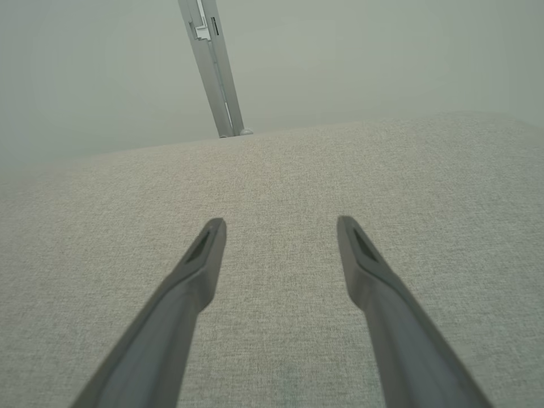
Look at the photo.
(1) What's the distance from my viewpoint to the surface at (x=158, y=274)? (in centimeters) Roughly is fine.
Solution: 22 cm
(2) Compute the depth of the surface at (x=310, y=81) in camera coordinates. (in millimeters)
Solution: 572 mm
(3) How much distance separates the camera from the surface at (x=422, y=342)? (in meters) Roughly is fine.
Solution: 0.06 m
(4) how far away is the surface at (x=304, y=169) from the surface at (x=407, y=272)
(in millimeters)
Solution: 154 mm
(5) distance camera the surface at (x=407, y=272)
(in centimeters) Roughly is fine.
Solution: 20 cm
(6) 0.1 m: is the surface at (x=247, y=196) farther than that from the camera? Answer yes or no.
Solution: Yes
